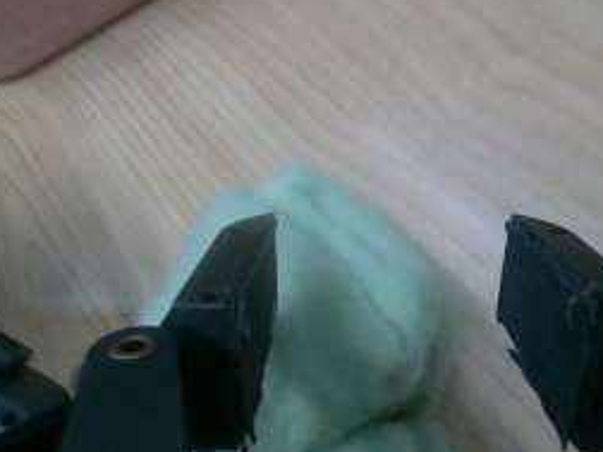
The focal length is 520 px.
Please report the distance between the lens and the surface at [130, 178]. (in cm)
approximately 21.3 centimeters
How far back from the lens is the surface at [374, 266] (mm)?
approximately 142 millimeters
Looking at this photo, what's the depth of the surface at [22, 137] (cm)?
approximately 24.3 centimeters
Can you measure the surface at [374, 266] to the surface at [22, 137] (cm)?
approximately 18.3 centimeters
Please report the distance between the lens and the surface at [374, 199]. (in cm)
approximately 17.8 centimeters
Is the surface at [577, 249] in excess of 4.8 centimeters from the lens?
yes
